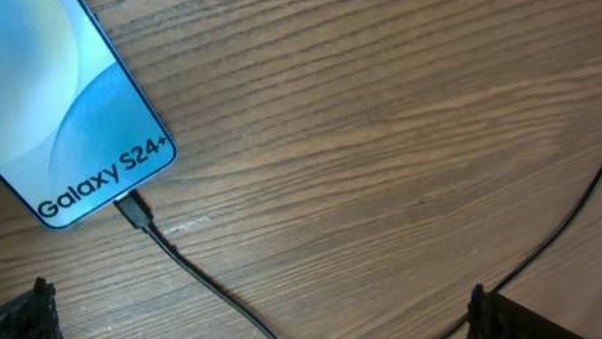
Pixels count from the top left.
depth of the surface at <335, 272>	12 inches
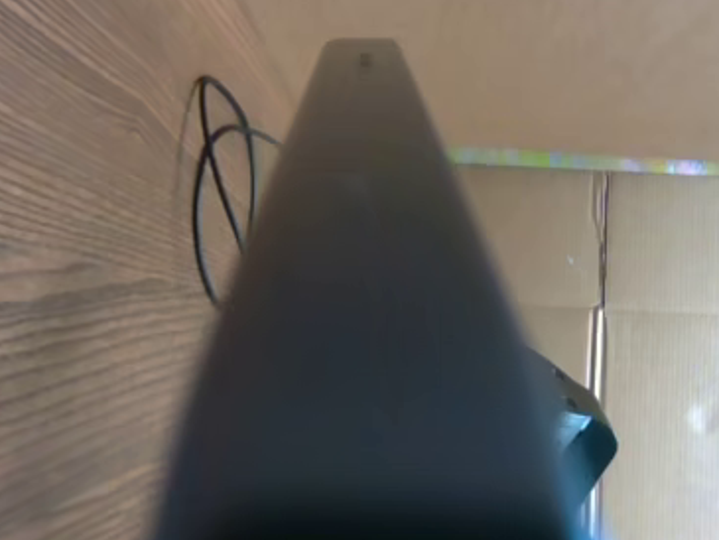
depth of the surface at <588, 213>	40 inches
